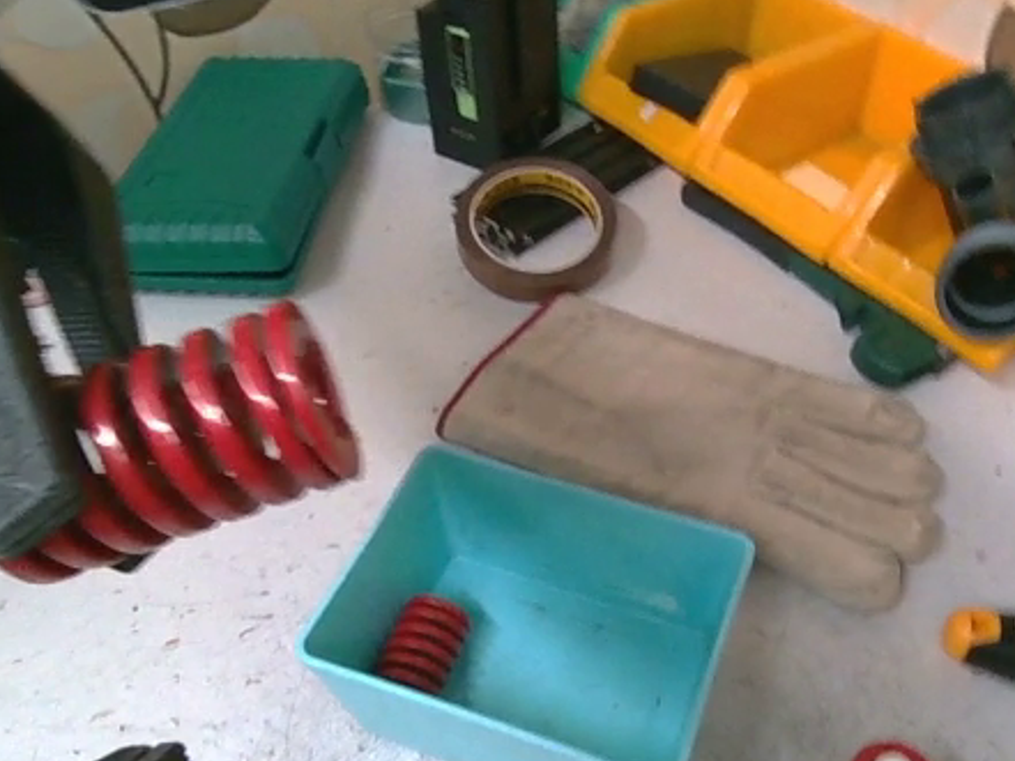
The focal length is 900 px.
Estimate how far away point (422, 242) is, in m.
0.578
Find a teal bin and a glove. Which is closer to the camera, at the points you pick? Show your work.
Teal bin: pixel (493, 732), depth ≈ 30.3 cm
Glove: pixel (700, 440), depth ≈ 44.9 cm
Depths: 30.3 < 44.9
Closer to the camera: teal bin
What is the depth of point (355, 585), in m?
0.341
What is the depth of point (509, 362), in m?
0.487
